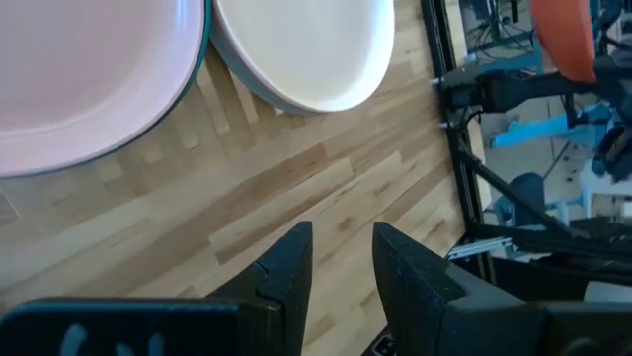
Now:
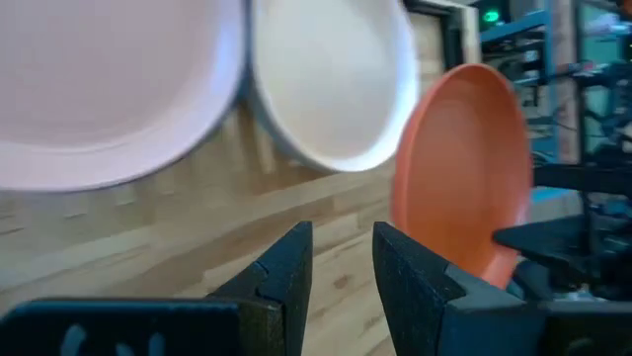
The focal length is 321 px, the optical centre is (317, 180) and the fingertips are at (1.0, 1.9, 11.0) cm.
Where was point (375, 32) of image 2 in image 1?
out of view
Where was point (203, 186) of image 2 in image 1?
[189, 146]
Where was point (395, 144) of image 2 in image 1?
[378, 77]
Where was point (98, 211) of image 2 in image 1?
[85, 186]
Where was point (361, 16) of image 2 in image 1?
out of view
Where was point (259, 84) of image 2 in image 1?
[227, 32]
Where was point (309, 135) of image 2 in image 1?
[289, 79]
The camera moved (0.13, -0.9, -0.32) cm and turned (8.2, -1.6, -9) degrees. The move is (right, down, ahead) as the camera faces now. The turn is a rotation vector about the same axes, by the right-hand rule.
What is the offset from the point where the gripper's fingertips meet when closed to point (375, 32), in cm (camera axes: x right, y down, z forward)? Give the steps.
In image 1: out of view, so can't triangulate
Estimated depth ~ 31.3 cm
Right of the camera ~ 5.7 cm
Down from the camera ~ -14.6 cm
From the fingertips = (right, down, depth) - fingertips = (5.7, -14.6, 31.3) - (1.0, 1.9, 11.0) = (4.7, -16.5, 20.3) cm
Between the fingers? no
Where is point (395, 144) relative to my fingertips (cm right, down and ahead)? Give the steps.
In image 1: (378, 77)
Lens distortion: small
Corrected for the turn = (378, 77) rotated by (-8.2, 1.6, 9) degrees = (397, 136)
Disparity in y = 136 - 144 = -8 px, too small to triangulate
Estimated depth ~ 30.8 cm
Right of the camera = (x - centre x) * depth / focal length = (395 - 317) * 30.8 / 321 = 7.5 cm
Down from the camera = (y - centre y) * depth / focal length = (144 - 180) * 30.8 / 321 = -3.5 cm
From the fingertips = (right, down, depth) - fingertips = (7.5, -3.5, 30.8) - (1.0, 1.9, 11.0) = (6.5, -5.4, 19.8) cm
Between the fingers? no
